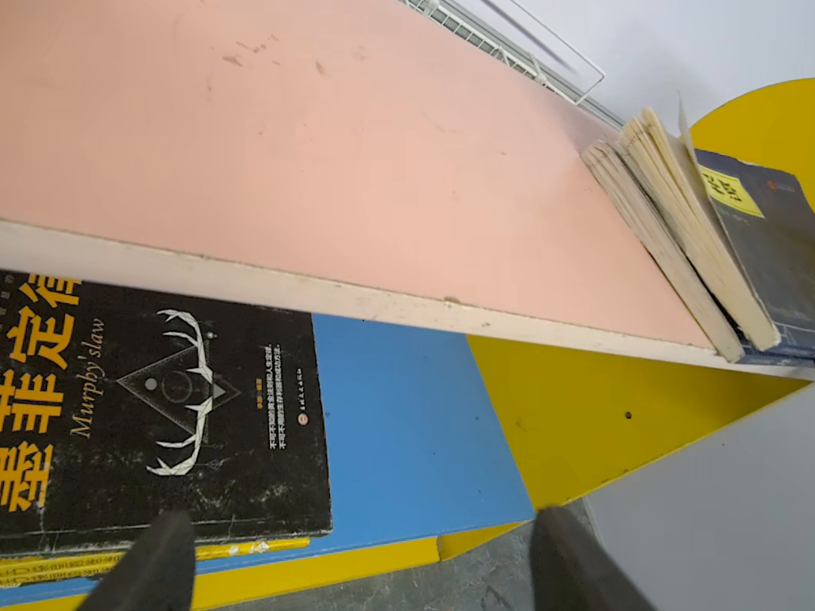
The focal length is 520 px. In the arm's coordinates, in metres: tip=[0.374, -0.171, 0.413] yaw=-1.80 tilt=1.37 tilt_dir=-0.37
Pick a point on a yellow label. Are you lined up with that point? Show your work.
Yellow label: pixel (726, 190)
Spot straight below the gripper: (349, 547)
Offset right in the image ≈ 0.215 m
Offset up in the image ≈ 0.198 m
Image right, in the arm's axes = (cos(yaw), sin(yaw)) = (cos(-1.80), sin(-1.80)) = (-0.227, -0.974)
Image up, in the arm's axes = (-sin(yaw), cos(yaw)) = (0.974, -0.227)
Move = offset right · image right + offset up · image up = 0.215 · (-0.227, -0.974) + 0.198 · (0.974, -0.227) = (0.144, -0.254) m
Target = tip + move = (0.374, -0.171) + (0.144, -0.254) = (0.518, -0.425) m
Distance to move = √(0.144² + (-0.254)²) = 0.292 m
Lined up (within 0.02 m)? 0.292 ≥ 0.02, so no
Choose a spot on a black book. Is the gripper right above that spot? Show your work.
Black book: pixel (94, 406)
Spot straight below the gripper: (349, 547)
Offset right in the image ≈ -0.036 m
Offset up in the image ≈ 0.112 m
Image right, in the arm's axes = (cos(yaw), sin(yaw)) = (cos(-1.80), sin(-1.80)) = (-0.227, -0.974)
Image up, in the arm's axes = (-sin(yaw), cos(yaw)) = (0.974, -0.227)
Move = offset right · image right + offset up · image up = -0.036 · (-0.227, -0.974) + 0.112 · (0.974, -0.227) = (0.117, 0.010) m
Target = tip + move = (0.374, -0.171) + (0.117, 0.010) = (0.491, -0.161) m
Distance to move = √(0.117² + 0.010²) = 0.117 m
Lined up (within 0.02 m)? 0.117 ≥ 0.02, so no
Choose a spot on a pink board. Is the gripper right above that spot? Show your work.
Pink board: pixel (136, 75)
Spot straight below the gripper: (349, 547)
Offset right in the image ≈ -0.068 m
Offset up in the image ≈ 0.085 m
Image right, in the arm's axes = (cos(yaw), sin(yaw)) = (cos(-1.80), sin(-1.80)) = (-0.227, -0.974)
Image up, in the arm's axes = (-sin(yaw), cos(yaw)) = (0.974, -0.227)
Move = offset right · image right + offset up · image up = -0.068 · (-0.227, -0.974) + 0.085 · (0.974, -0.227) = (0.098, 0.047) m
Target = tip + move = (0.374, -0.171) + (0.098, 0.047) = (0.472, -0.124) m
Distance to move = √(0.098² + 0.047²) = 0.109 m
Lined up (within 0.02 m)? 0.109 ≥ 0.02, so no
